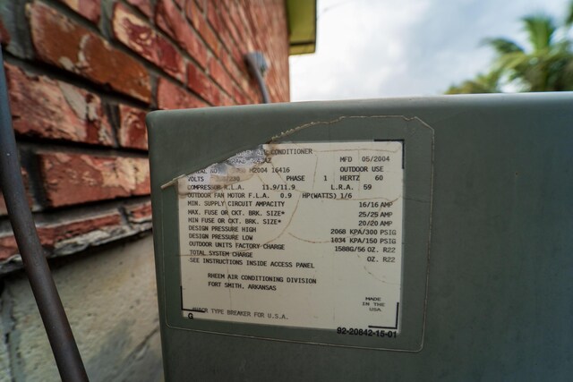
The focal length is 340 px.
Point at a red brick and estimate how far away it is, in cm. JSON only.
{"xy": [91, 177], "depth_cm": 38.9}
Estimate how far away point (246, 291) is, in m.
0.322
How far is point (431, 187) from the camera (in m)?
0.300
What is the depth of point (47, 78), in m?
0.349
